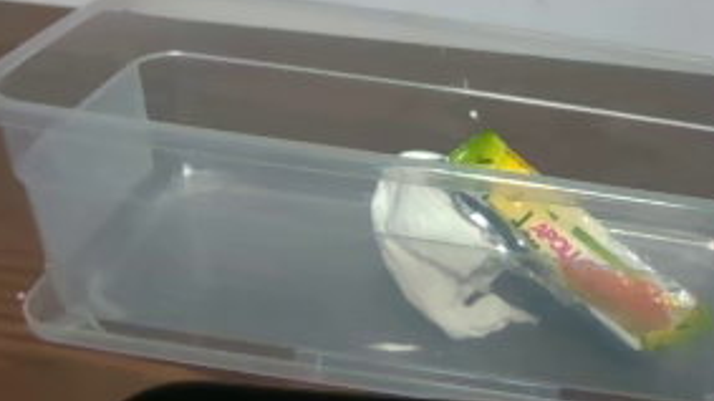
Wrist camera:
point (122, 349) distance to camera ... 342 millimeters.
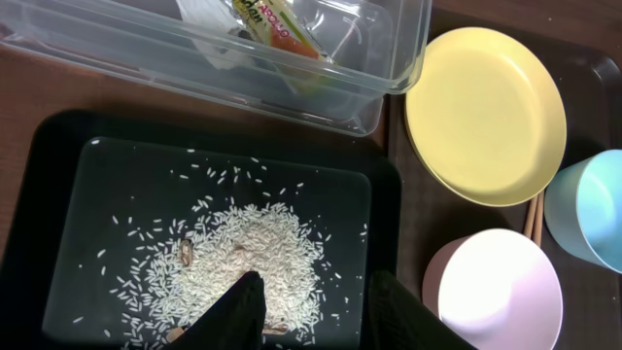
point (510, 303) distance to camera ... 302 millimeters.
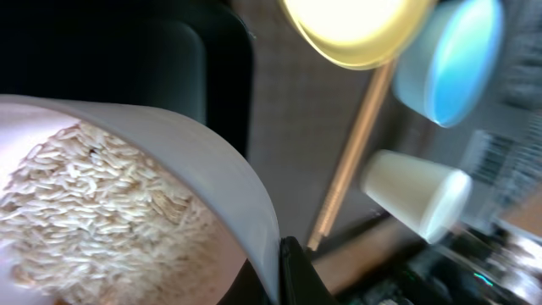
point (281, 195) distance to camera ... 251 millimeters.
